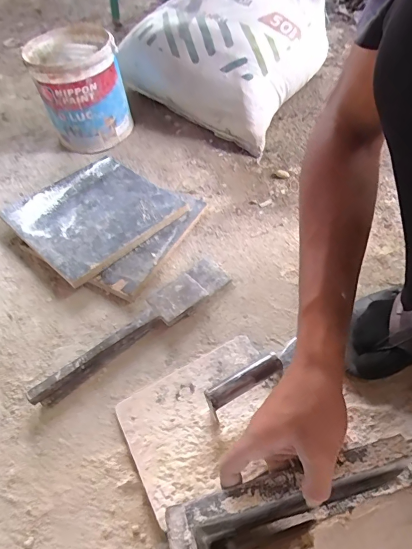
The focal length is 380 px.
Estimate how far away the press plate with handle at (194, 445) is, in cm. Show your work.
Endpoints: (132, 459), (274, 380)
Actual size ≈ 19.8 cm
Size in pixels = √((274 − 132)² + (459 − 380)²) = 162 px
Distance = focal length × actual size / size in pixels = 380 × 19.8 / 162 = 46.4 cm
